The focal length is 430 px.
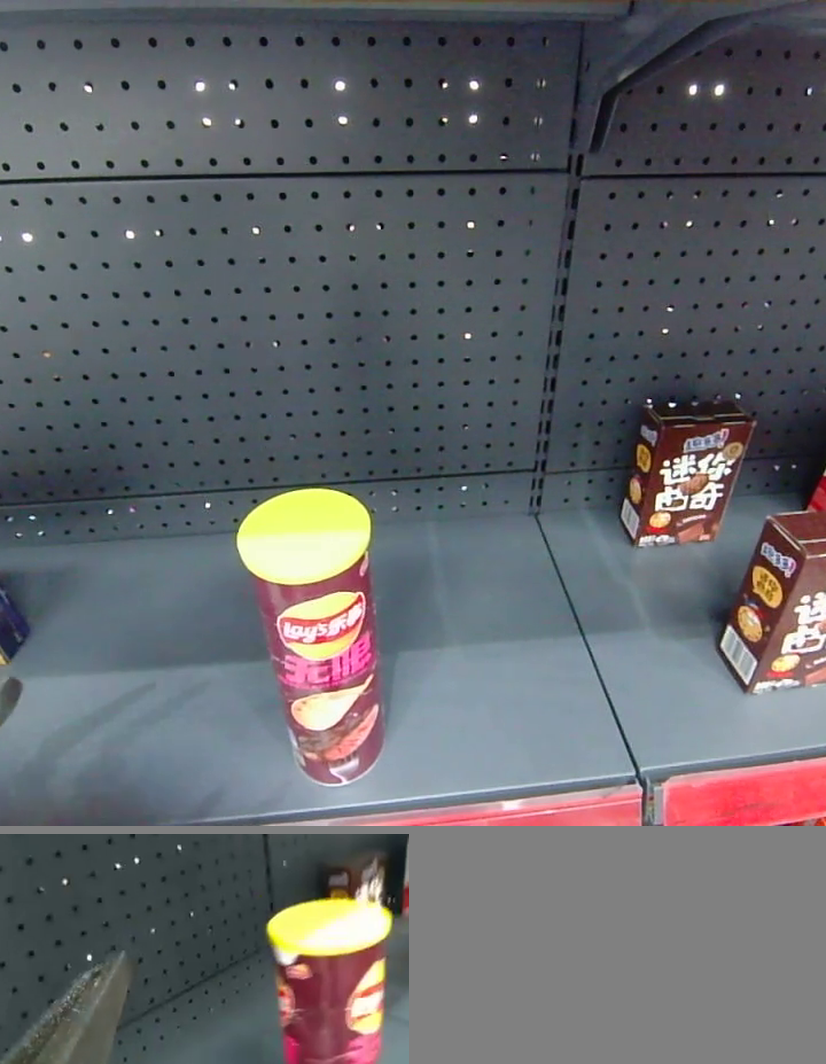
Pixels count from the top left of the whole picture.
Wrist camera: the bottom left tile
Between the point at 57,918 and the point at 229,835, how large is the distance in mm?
229

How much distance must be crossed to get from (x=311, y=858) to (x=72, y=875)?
0.361 meters

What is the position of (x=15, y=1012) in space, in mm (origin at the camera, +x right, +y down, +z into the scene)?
(-164, 58, 404)

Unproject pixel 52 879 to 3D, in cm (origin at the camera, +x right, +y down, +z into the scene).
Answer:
(-12.7, -5.8, 40.1)

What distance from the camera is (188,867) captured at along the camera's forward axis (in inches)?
19.70

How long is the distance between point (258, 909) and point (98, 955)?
0.793ft

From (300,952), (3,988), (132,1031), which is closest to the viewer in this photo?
(300,952)

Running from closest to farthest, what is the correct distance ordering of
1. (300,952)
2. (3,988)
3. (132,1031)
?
(300,952)
(3,988)
(132,1031)

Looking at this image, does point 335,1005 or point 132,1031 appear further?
point 132,1031

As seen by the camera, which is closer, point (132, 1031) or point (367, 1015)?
point (367, 1015)

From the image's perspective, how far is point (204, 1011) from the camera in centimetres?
55.6

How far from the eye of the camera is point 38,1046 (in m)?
0.093

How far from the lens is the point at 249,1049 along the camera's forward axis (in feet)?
1.605

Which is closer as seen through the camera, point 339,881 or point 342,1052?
point 342,1052

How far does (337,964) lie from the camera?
0.246 meters

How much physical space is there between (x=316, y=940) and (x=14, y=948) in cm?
26.5

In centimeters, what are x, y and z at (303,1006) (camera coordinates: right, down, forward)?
(6.3, 3.6, 26.5)

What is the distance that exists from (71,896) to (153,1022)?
0.573 ft

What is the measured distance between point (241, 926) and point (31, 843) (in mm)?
279

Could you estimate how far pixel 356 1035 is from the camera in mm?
268

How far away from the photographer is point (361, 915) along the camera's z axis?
0.270m

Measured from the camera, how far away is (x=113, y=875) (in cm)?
43.9

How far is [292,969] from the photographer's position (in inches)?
10.18
